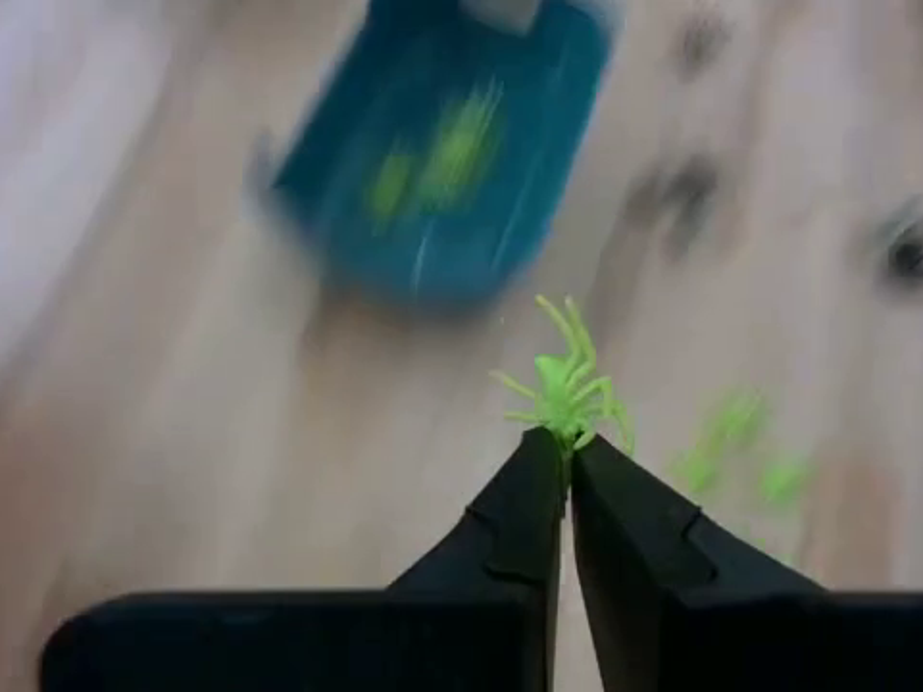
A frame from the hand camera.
- the lime green spider located at (462, 147) - width (mm): 26
- sensor-to-lime green spider located at (462, 147) distance (mm): 283
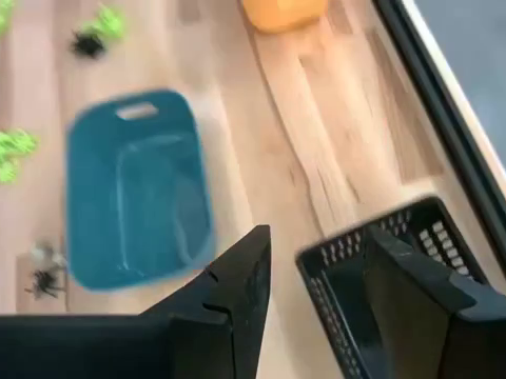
- sensor-to-black spider located at (89, 45) distance (mm): 377
